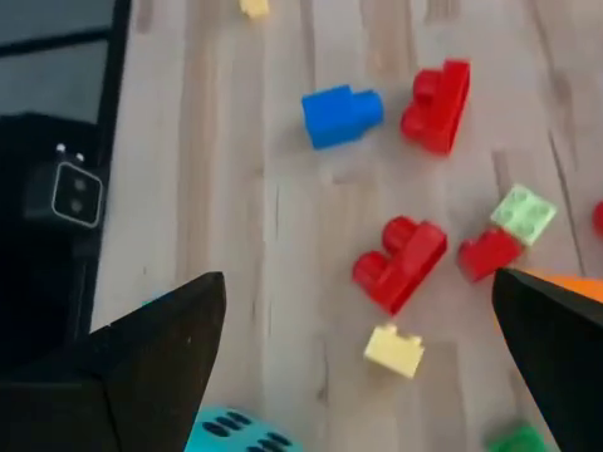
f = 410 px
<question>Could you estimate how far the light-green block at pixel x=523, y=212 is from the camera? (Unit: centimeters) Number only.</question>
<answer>26.0</answer>
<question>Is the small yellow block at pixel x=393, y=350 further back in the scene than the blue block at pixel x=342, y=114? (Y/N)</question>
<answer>N</answer>
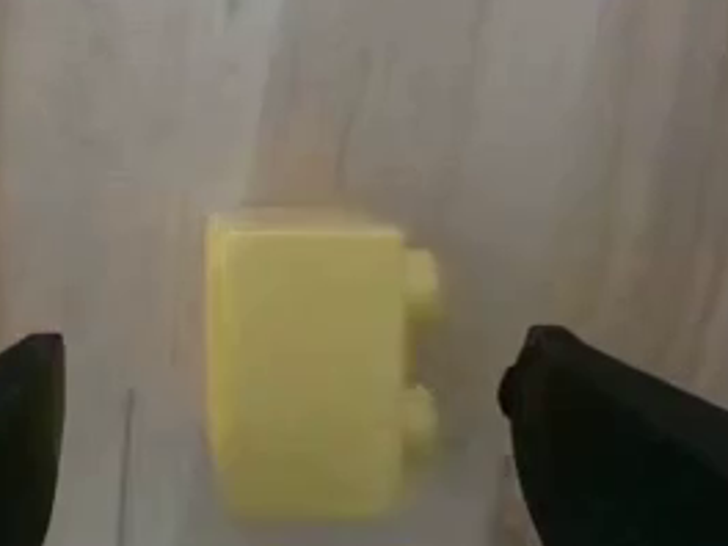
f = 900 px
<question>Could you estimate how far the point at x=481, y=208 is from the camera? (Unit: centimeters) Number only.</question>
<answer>13.0</answer>
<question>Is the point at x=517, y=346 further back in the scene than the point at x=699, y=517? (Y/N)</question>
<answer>Y</answer>
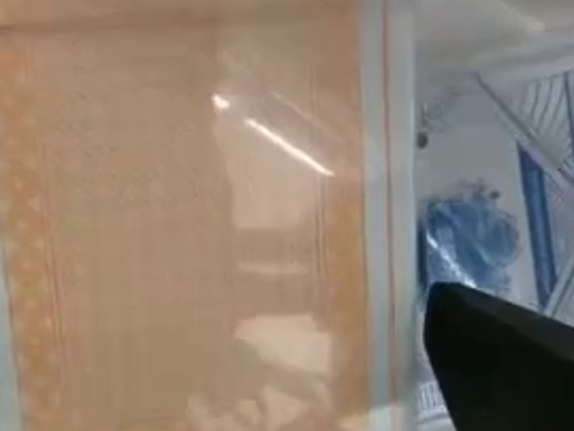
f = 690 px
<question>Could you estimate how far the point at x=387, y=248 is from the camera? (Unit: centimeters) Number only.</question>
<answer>10.3</answer>
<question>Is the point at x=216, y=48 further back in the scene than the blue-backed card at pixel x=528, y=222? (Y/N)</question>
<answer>N</answer>
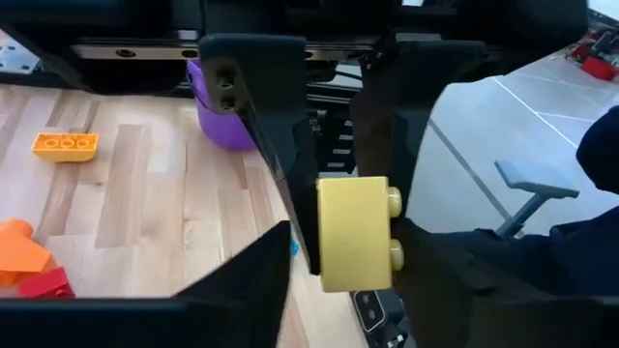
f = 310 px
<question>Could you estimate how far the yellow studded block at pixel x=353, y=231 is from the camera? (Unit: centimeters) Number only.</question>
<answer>9.3</answer>
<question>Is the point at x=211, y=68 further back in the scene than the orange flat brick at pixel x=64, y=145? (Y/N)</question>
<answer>N</answer>
